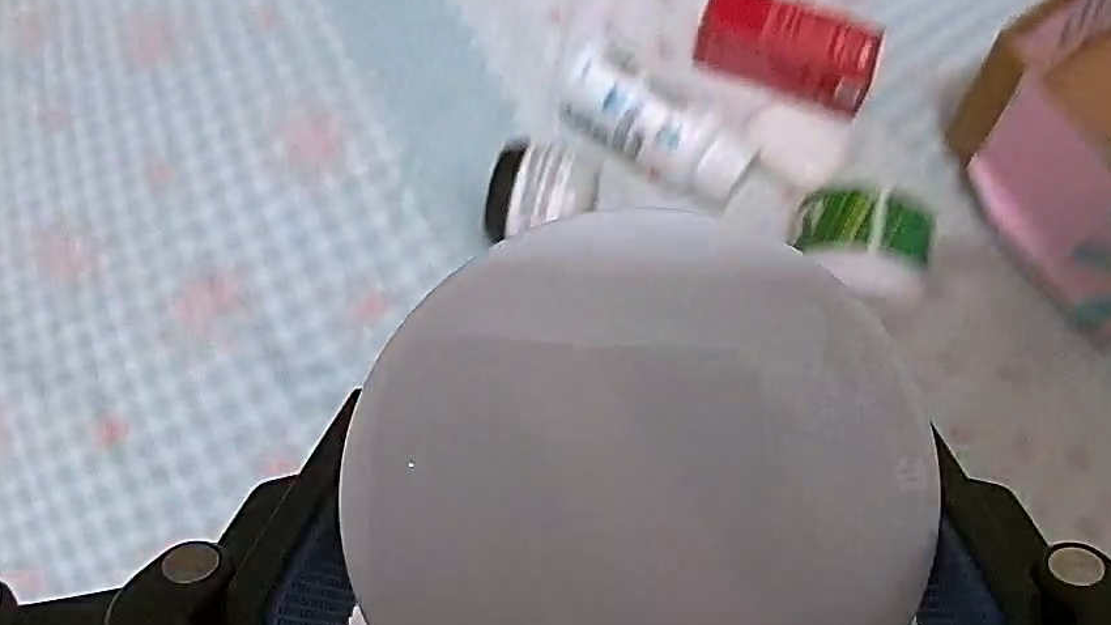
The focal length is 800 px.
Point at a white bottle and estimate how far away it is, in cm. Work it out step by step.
Location: (624, 109)
Endpoints: (568, 69), (742, 181)
Apparent span = sqrt((742 - 568)**2 + (181 - 69)**2) = 207 px
Real span ~ 10.6 cm
Depth = focal length * real span / apparent span = 800 * 10.6 / 207 = 41.0 cm
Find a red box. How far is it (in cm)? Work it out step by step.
Location: (805, 50)
Endpoints: (702, 16), (873, 73)
Apparent span = sqrt((873 - 702)**2 + (73 - 16)**2) = 180 px
Real span ~ 10.0 cm
Depth = focal length * real span / apparent span = 800 * 10.0 / 180 = 44.4 cm
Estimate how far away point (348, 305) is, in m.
0.377
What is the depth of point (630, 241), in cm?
8.7
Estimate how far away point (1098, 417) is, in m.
0.368
